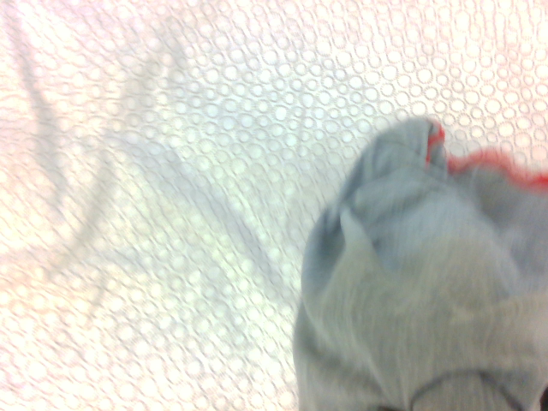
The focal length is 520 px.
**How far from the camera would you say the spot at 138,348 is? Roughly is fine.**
32 cm.

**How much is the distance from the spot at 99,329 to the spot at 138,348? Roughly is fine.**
3 cm.

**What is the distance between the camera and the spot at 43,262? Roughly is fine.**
33 cm.

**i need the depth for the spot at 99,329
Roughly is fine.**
32 cm.

